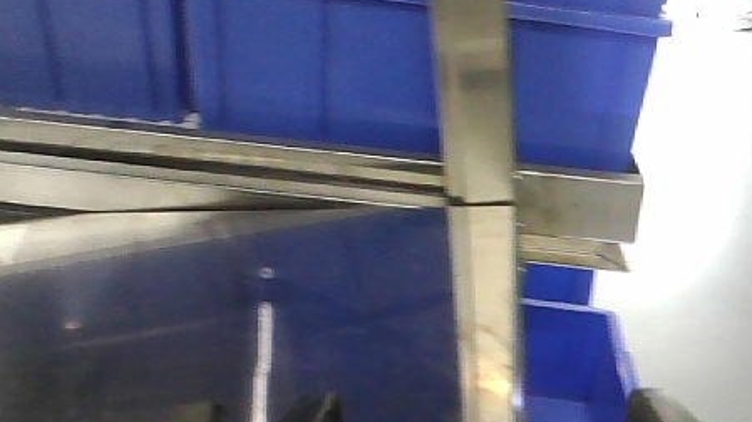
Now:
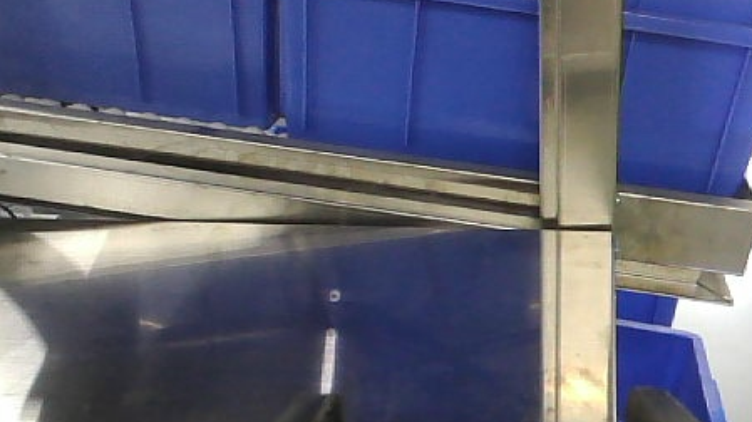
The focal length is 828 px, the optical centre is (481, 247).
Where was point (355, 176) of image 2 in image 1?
[270, 164]
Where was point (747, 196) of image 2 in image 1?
[634, 171]
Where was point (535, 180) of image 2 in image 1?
[438, 161]
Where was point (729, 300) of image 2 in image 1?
[627, 268]
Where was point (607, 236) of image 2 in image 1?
[507, 210]
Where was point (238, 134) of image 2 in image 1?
[152, 127]
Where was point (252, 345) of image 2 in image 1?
[172, 320]
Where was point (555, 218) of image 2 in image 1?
[459, 196]
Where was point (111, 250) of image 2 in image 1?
[31, 243]
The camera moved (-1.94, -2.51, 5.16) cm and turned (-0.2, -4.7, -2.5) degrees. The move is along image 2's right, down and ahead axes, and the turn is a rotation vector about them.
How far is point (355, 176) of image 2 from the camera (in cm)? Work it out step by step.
Match in image 1: (270, 164)
Lens distortion: small
With the camera's turn undone = (270, 164) rotated by (0.2, 4.7, 2.5) degrees = (345, 155)
Shift in y = 155 - 176 = -21 px
Pixels from centre = 155 - 247 = -92 px
Depth = (focal length × move down - pixels from centre × move ahead) / shift = (828 × (-2.51) - (-92) × 5.16) / (-21) = (-2078.28 - (-474.72)) / (-21) = -1603.56 / (-21) = 76.4 cm
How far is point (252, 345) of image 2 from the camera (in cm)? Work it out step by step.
Match in image 1: (172, 320)
Lens distortion: small
With the camera's turn undone = (172, 320) rotated by (0.2, 4.7, 2.5) degrees = (245, 303)
Shift in y = 303 - 345 = -42 px
Pixels from centre = 303 - 247 = 56 px
Depth = (focal length × move down - pixels from centre × move ahead) / shift = (828 × (-2.51) - 56 × 5.16) / (-42) = (-2078.28 - 288.96) / (-42) = -2367.24 / (-42) = 56.4 cm
